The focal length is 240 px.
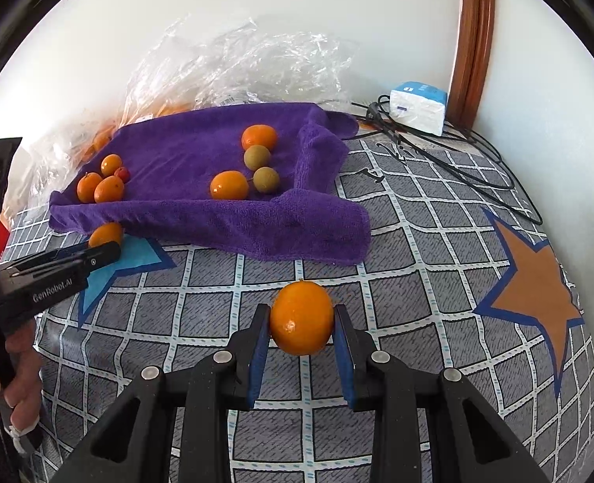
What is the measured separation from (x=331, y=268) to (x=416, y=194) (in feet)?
0.39

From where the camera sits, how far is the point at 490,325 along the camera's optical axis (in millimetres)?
122

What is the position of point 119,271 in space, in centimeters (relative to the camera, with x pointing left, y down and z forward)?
(16.0, 2.5, 17.3)

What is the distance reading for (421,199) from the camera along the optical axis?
0.21 metres

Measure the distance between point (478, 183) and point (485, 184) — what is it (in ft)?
0.04

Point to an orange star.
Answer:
(532, 281)

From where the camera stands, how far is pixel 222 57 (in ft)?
1.05

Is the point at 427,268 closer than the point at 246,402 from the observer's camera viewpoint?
No

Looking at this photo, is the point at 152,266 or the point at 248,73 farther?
the point at 248,73

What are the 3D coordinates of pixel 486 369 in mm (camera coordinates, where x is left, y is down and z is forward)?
(-120, 80, 102)

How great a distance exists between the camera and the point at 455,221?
187mm

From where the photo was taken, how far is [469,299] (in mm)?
137

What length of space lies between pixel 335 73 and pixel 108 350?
45.5cm

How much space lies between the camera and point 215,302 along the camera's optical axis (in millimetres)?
153

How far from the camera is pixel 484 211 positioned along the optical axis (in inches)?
7.67

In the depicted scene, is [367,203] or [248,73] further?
[248,73]

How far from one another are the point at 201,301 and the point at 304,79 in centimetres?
37.2

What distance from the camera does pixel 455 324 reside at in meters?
0.12
